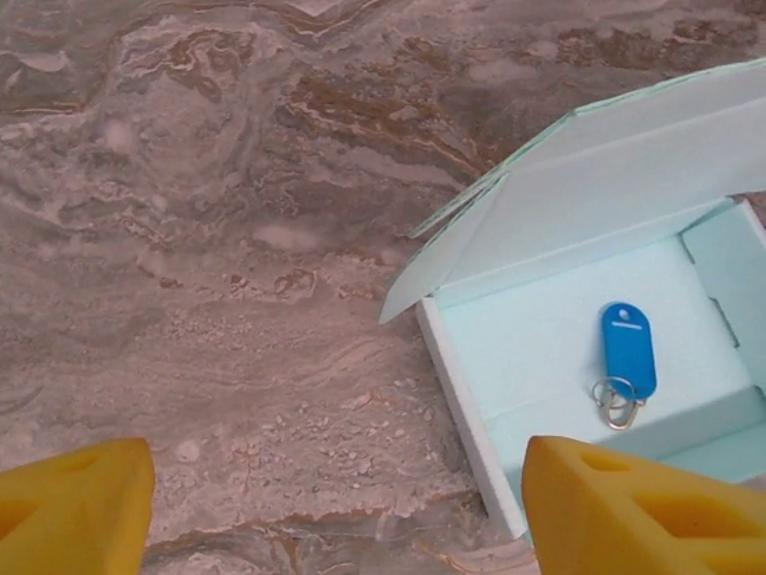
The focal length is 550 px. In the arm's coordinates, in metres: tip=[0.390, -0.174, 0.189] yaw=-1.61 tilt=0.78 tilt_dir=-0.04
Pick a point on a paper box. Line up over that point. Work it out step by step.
Paper box: pixel (614, 209)
Spot straight below the gripper: (334, 461)
Offset right in the image ≈ 0.103 m
Offset up in the image ≈ 0.088 m
Image right, in the arm's axes = (cos(yaw), sin(yaw)) = (cos(-1.61), sin(-1.61)) = (-0.039, -0.999)
Image up, in the arm's axes = (-sin(yaw), cos(yaw)) = (0.999, -0.039)
Move = offset right * image right + offset up * image up = 0.103 * (-0.039, -0.999) + 0.088 * (0.999, -0.039) = (0.084, -0.106) m
Goal = tip + move = (0.390, -0.174) + (0.084, -0.106) = (0.474, -0.280) m
Distance to move = sqrt(0.084^2 + (-0.106)^2) = 0.135 m
Lined up already (within 0.02 m)? 0.135 >= 0.02, so no
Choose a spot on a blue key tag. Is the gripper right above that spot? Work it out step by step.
Blue key tag: pixel (629, 384)
Spot straight below the gripper: (334, 461)
Offset right in the image ≈ 0.137 m
Offset up in the image ≈ 0.033 m
Image right, in the arm's axes = (cos(yaw), sin(yaw)) = (cos(-1.61), sin(-1.61)) = (-0.039, -0.999)
Image up, in the arm's axes = (-sin(yaw), cos(yaw)) = (0.999, -0.039)
Move = offset right * image right + offset up * image up = 0.137 * (-0.039, -0.999) + 0.033 * (0.999, -0.039) = (0.028, -0.138) m
Goal = tip + move = (0.390, -0.174) + (0.028, -0.138) = (0.418, -0.312) m
Distance to move = sqrt(0.028^2 + (-0.138)^2) = 0.141 m
Lined up (within 0.02 m)? 0.141 >= 0.02, so no
